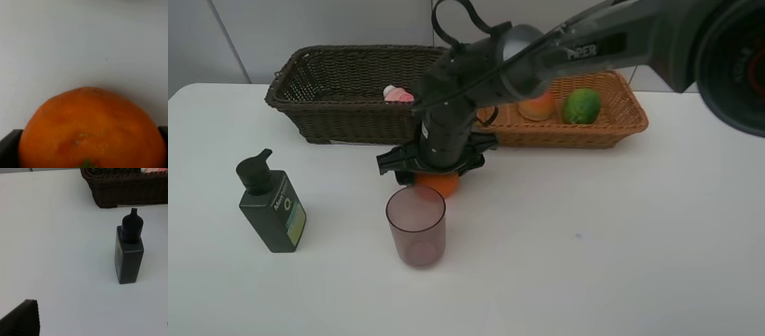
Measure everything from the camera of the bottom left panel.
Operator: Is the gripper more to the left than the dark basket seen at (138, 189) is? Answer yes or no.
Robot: Yes
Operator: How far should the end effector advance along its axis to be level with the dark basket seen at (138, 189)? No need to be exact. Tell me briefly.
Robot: Roughly 370 mm ahead of the tips.
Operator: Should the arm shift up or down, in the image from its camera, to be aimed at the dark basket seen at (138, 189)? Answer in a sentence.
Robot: That's a move up.
